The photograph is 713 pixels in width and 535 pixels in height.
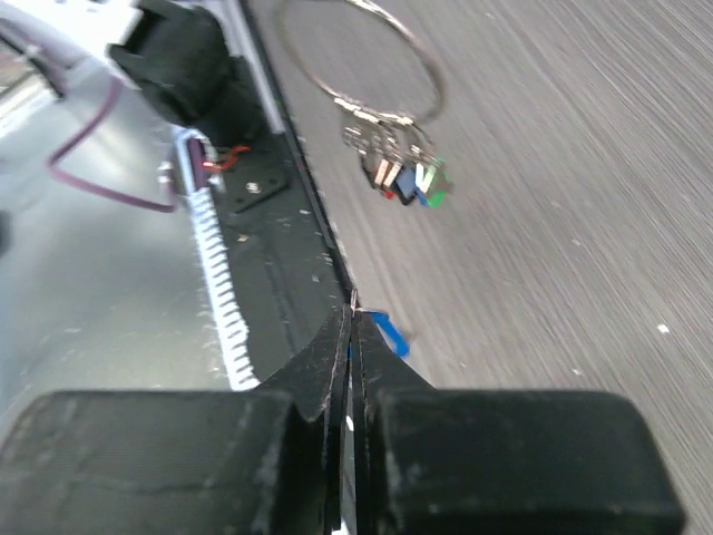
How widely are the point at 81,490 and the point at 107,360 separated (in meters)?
0.50

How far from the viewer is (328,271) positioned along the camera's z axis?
39.3 cm

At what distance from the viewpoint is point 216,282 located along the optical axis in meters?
0.43

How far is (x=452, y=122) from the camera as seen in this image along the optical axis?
0.39 meters

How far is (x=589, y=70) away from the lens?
35.7 cm

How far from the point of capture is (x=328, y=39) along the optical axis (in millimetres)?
477

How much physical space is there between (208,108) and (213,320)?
7.77 inches

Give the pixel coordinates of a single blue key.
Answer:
(383, 330)

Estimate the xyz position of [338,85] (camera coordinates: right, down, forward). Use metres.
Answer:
(-0.021, -0.189, 0.453)

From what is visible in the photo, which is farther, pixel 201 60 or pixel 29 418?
pixel 201 60

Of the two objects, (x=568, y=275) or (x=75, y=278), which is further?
(x=75, y=278)

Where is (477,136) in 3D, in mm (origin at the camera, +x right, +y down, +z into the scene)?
(104, -113, 378)

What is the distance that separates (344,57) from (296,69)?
0.06 m

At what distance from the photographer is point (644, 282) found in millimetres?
300

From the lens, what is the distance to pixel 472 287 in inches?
13.47

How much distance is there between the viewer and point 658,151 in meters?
0.32

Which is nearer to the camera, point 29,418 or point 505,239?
point 29,418

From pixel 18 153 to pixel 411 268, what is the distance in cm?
62.5
